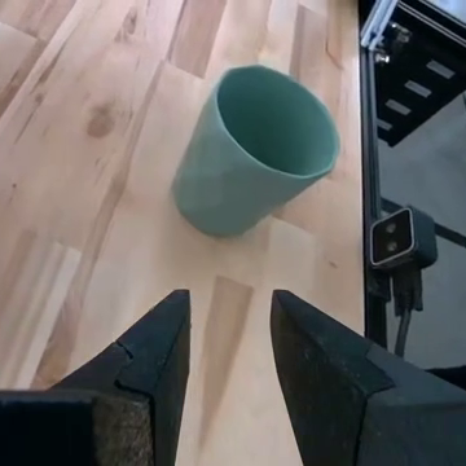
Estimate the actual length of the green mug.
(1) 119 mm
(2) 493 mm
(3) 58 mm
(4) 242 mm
1
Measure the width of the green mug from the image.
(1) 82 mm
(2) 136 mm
1
